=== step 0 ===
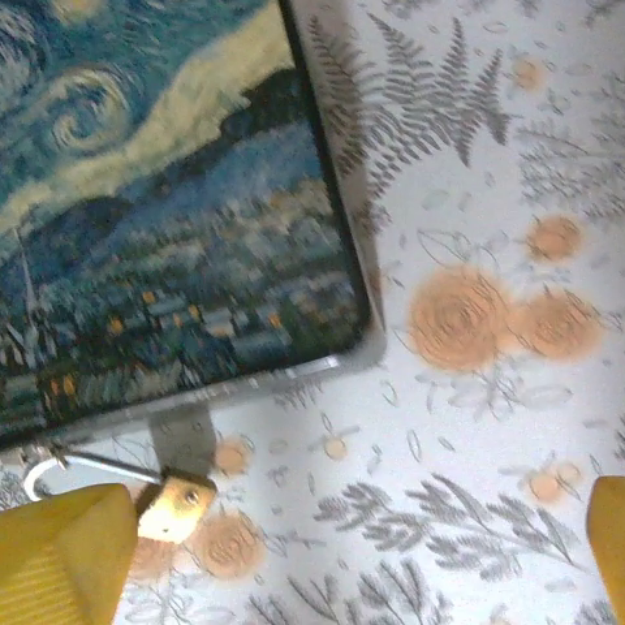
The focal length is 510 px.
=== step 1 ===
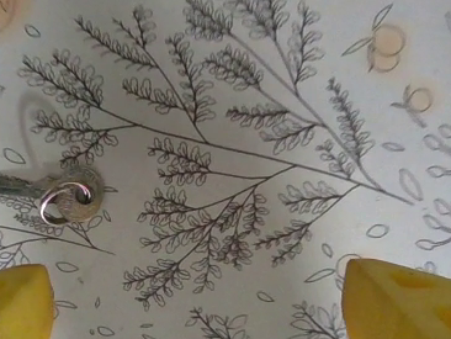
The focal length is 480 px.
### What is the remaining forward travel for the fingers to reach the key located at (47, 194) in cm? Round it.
5 cm

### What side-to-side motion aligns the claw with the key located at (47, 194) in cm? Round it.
left: 4 cm

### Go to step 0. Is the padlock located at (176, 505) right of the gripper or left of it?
left

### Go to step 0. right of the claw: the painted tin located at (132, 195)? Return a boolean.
false

